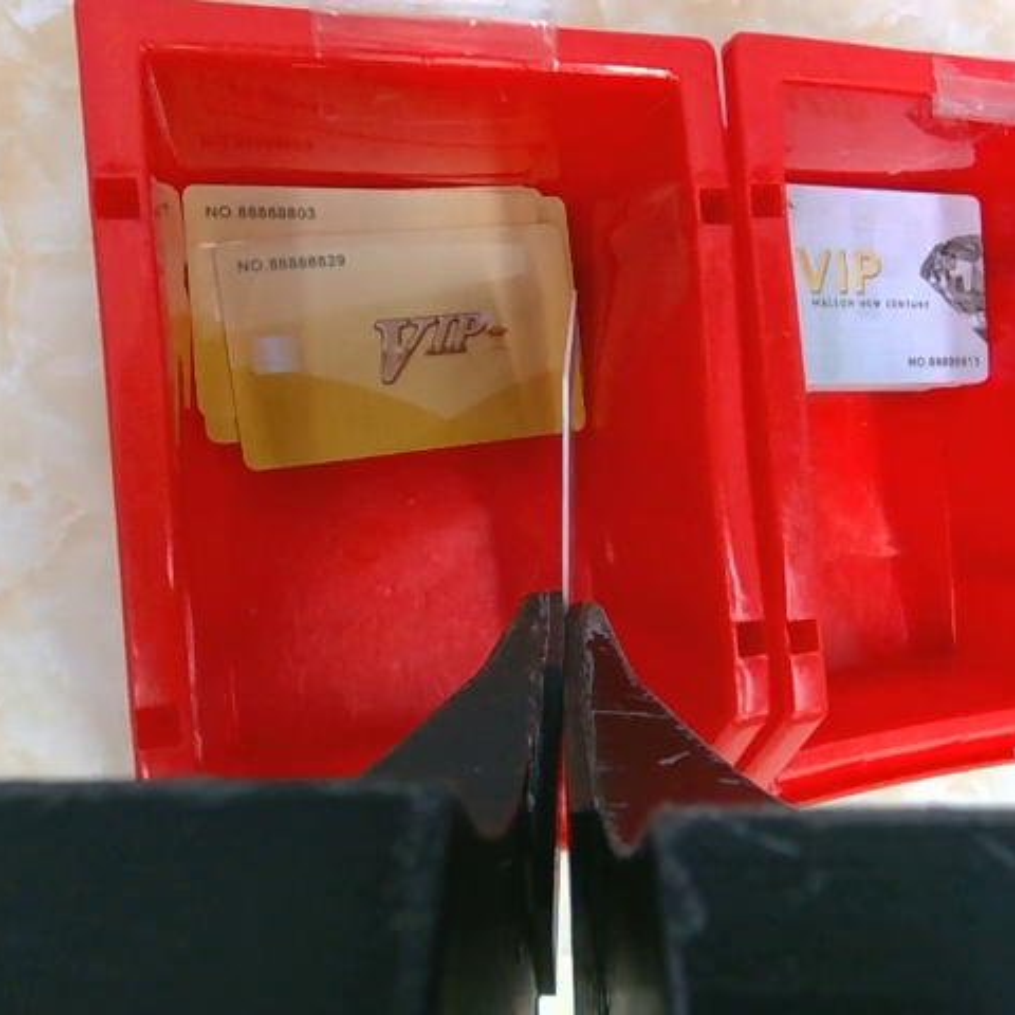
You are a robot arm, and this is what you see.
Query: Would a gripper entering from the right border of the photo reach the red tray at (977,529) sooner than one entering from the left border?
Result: yes
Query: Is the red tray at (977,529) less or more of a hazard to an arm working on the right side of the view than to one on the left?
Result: more
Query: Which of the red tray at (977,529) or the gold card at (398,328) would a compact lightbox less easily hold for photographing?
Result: the red tray
